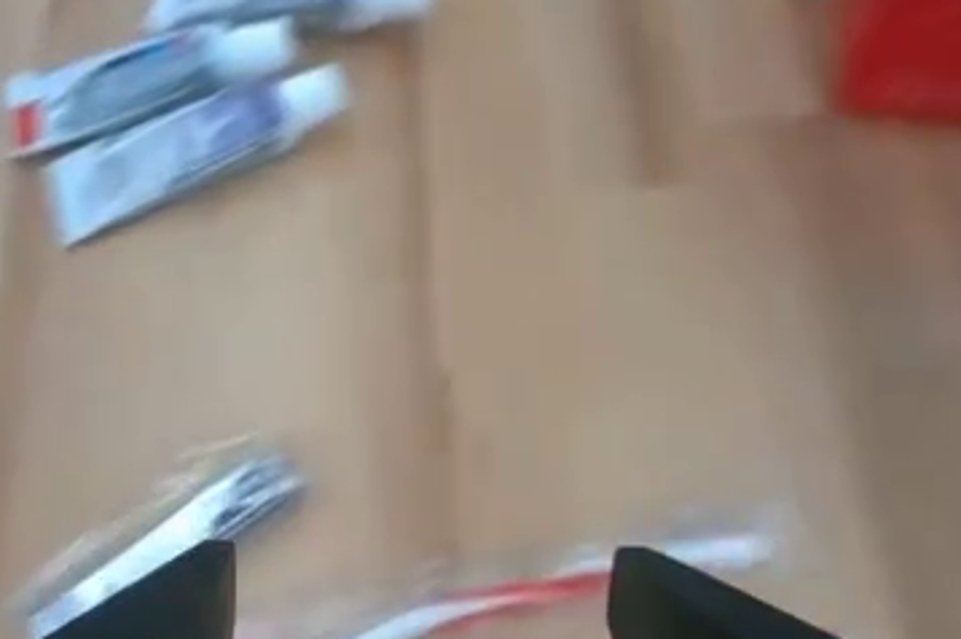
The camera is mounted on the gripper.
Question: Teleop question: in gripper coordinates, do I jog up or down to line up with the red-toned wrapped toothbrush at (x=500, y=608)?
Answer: Shift down.

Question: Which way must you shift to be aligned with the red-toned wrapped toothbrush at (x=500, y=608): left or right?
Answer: The answer is right.

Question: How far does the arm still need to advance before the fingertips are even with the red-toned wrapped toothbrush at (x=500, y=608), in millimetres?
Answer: Estimated 98 mm.

